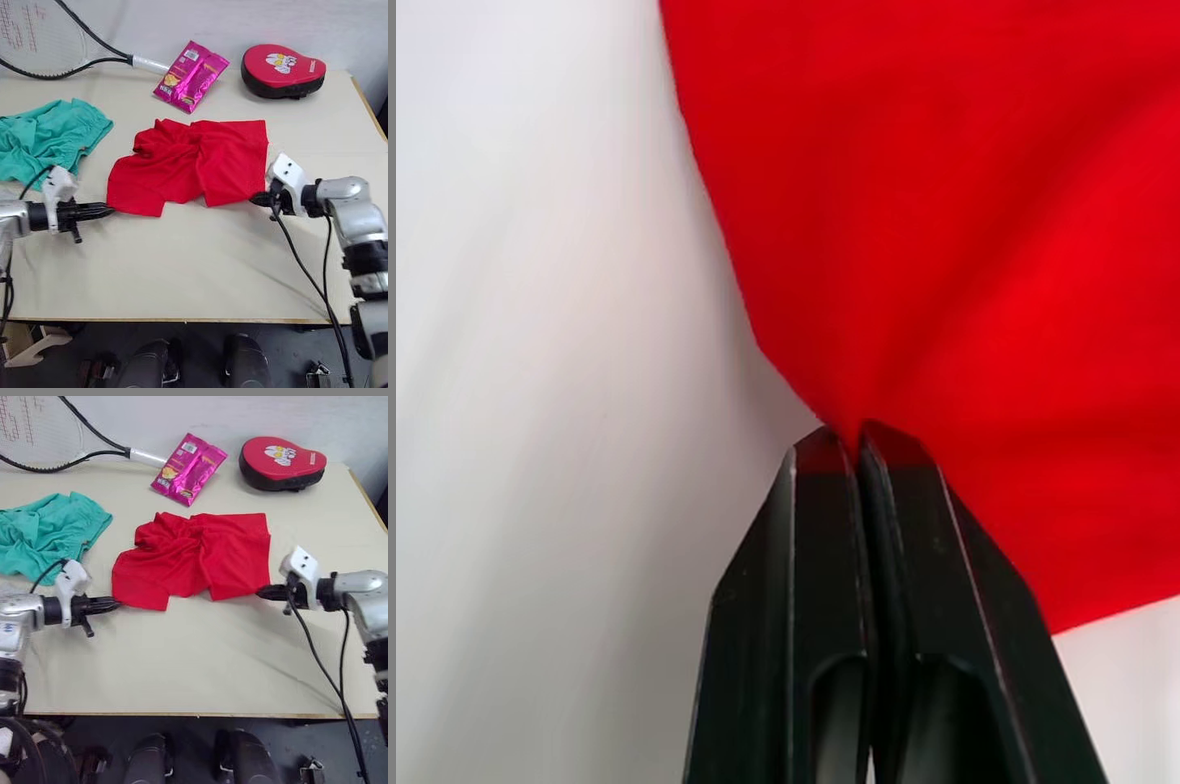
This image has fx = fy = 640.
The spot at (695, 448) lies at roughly 14.0cm from the camera.
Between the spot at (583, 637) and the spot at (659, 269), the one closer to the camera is the spot at (583, 637).
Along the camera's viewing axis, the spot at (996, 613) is 5.9cm out.
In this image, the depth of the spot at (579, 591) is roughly 13.1cm.
